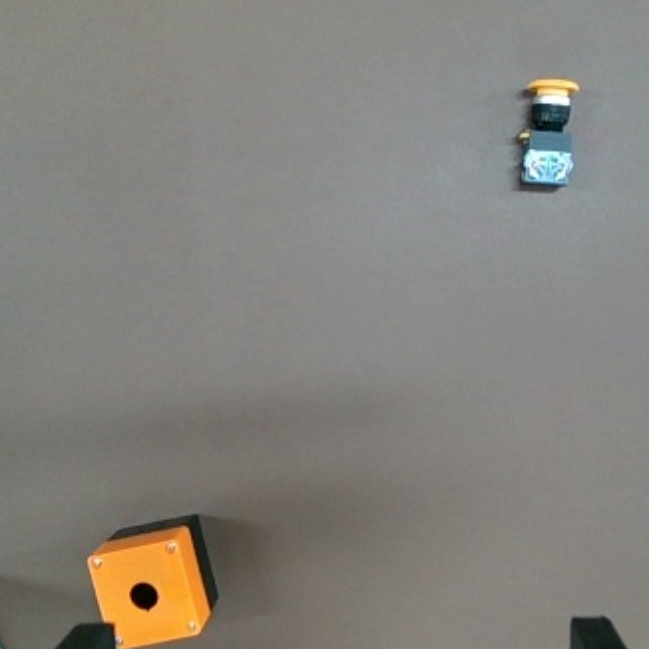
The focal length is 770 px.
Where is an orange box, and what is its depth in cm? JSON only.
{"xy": [148, 574], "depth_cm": 58.0}
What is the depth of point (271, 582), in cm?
64.7
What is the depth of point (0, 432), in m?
0.634
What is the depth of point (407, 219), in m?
0.612
